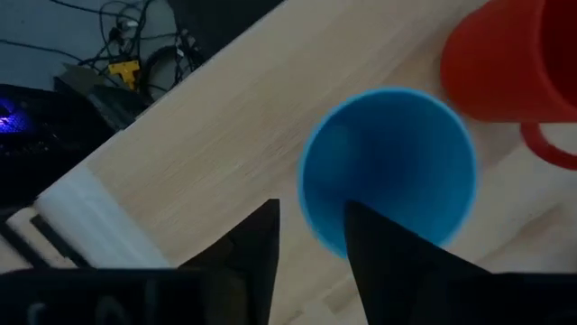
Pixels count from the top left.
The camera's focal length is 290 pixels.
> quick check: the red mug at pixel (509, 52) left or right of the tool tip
From what I can see, right.
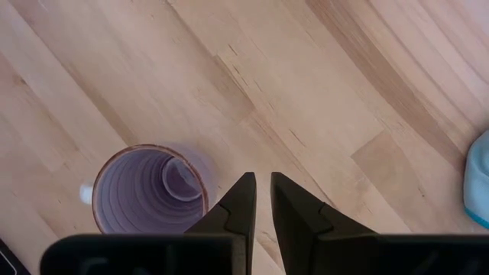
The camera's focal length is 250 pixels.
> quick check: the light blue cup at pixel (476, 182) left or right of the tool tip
From what I can see, right.
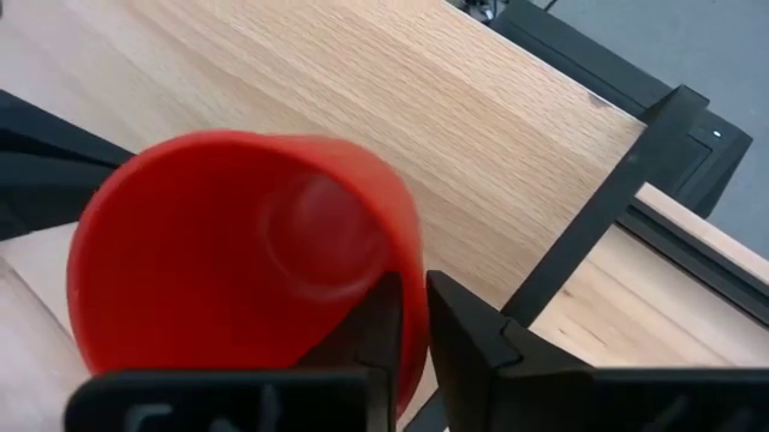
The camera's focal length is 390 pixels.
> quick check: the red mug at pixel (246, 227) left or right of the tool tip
From what I can see, left.
